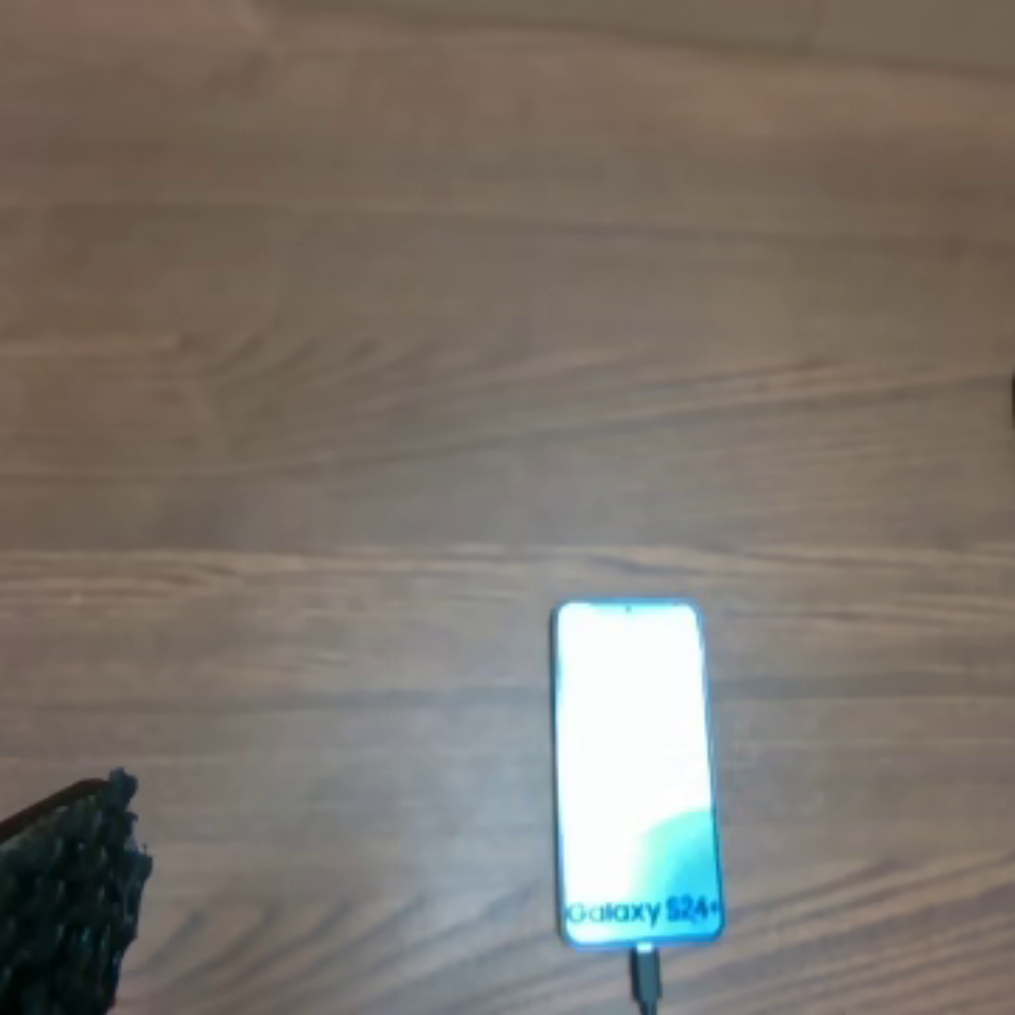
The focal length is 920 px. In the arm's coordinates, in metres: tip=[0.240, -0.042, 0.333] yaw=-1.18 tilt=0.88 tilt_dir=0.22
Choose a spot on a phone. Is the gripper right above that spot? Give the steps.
Phone: at (641, 872)
Going straight down, the gripper lands at: (420, 884)
Offset right in the image ≈ 0.099 m
Offset up in the image ≈ 0.006 m
Image right, in the arm's axes = (cos(yaw), sin(yaw)) = (cos(-1.18), sin(-1.18)) = (0.381, -0.925)
Image up, in the arm's axes = (-sin(yaw), cos(yaw)) = (0.925, 0.381)
Move = offset right × image right + offset up × image up = 0.099 × (0.381, -0.925) + 0.006 × (0.925, 0.381) = (0.043, -0.089) m
New position = tip + move = (0.240, -0.042) + (0.043, -0.089) = (0.283, -0.131) m
Distance to move = √(0.043² + (-0.089)²) = 0.099 m
Lined up (within 0.02 m)? 0.099 ≥ 0.02, so no
